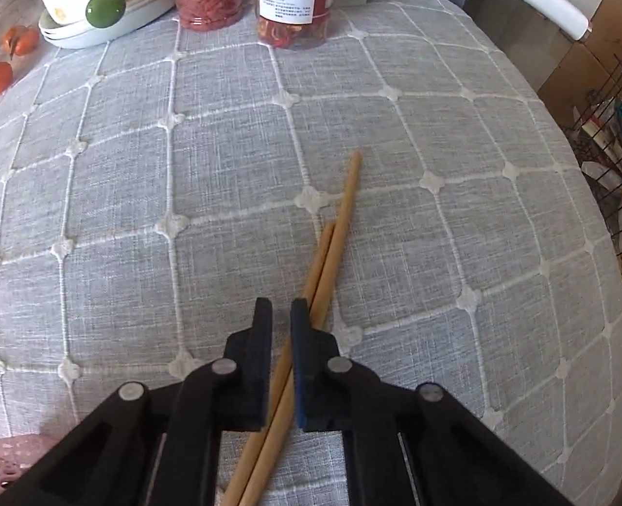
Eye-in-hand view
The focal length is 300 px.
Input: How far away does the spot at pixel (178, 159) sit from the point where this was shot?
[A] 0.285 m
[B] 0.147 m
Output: [B]
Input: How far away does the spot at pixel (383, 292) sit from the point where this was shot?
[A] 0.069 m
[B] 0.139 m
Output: [B]
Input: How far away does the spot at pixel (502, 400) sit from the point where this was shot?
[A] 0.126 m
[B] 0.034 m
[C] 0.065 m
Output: [A]
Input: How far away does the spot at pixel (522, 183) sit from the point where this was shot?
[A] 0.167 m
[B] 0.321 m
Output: [A]
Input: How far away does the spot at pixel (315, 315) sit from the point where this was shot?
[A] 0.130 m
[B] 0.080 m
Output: [A]
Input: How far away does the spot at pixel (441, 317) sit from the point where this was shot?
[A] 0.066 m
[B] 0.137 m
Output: [B]
